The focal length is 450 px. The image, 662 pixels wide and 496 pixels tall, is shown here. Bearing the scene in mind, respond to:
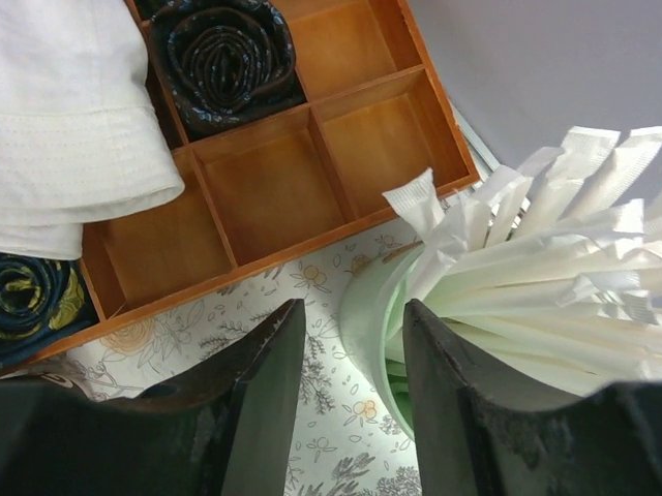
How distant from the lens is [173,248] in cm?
32.4

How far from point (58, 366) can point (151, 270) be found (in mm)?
92

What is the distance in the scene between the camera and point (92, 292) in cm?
27.2

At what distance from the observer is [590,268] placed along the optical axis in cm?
11.6

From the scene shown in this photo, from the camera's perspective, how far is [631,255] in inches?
4.43

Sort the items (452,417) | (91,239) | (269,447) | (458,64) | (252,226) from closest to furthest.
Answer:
(452,417)
(269,447)
(91,239)
(252,226)
(458,64)

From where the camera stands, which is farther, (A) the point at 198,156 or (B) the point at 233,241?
(B) the point at 233,241

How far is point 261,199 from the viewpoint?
333 mm

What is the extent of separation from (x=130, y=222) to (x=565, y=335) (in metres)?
0.284

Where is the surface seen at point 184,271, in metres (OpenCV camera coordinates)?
(-0.103, 0.017, 0.323)

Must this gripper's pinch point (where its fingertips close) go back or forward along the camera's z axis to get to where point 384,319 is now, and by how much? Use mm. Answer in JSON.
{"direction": "forward", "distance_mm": 35}

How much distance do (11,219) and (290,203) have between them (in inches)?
6.56

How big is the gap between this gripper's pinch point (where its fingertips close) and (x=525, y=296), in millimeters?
57

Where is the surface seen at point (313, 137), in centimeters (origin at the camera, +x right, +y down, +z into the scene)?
(-1.2, -7.9, 32.4)

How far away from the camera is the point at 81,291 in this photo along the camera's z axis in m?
0.270

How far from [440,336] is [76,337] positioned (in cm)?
24.2

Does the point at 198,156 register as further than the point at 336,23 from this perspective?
No

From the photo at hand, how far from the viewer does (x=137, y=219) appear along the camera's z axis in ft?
1.058

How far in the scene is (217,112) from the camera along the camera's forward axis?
0.268 metres

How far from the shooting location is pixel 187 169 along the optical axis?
315mm

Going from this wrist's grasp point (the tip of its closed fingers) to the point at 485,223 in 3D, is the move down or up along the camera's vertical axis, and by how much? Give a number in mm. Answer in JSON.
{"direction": "up", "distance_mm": 28}

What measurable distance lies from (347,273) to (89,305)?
17.1 centimetres

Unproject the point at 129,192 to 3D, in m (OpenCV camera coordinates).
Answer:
(-0.108, -0.030, 0.246)

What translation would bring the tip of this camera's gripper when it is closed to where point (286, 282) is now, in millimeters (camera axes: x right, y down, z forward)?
(-40, 6, 186)

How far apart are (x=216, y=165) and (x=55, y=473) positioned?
0.314 metres

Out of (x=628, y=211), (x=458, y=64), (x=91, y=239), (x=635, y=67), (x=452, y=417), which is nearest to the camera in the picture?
(x=452, y=417)

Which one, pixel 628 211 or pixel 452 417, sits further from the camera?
pixel 628 211
